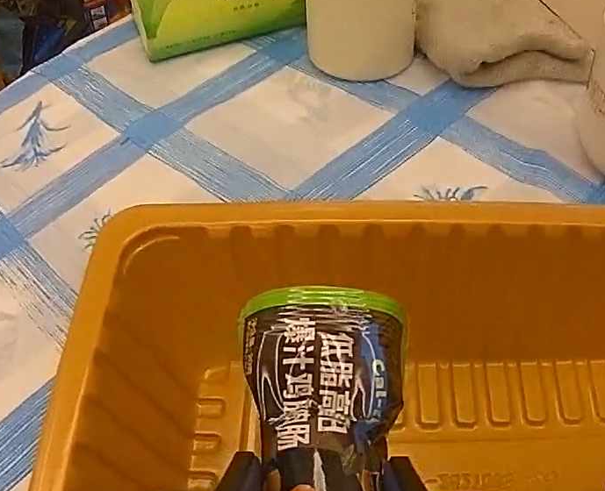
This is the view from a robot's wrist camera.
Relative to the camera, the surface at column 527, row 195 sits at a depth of 327 millimeters.
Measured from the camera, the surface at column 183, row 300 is 248 millimeters away.
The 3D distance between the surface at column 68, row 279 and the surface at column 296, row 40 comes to 231 millimeters.
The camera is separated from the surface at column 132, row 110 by 396 millimeters.
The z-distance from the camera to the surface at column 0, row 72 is 813 millimeters.
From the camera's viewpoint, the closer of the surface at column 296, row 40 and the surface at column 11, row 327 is the surface at column 11, row 327.
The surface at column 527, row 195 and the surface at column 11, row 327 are 266 millimeters apart.
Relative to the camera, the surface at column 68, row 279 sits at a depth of 307 millimeters.
